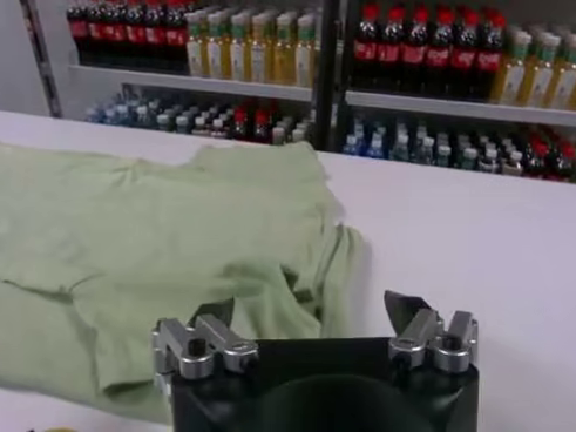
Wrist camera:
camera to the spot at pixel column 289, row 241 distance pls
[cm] around 38.8 cm
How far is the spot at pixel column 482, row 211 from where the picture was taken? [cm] around 45.1 cm
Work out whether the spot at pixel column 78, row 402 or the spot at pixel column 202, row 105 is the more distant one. the spot at pixel column 202, row 105
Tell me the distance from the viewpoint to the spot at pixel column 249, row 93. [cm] around 129.6 cm
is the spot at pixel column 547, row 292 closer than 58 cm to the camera yes
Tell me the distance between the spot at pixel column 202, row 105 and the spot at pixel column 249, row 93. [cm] around 36.7 cm
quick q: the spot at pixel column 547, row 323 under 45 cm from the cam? yes
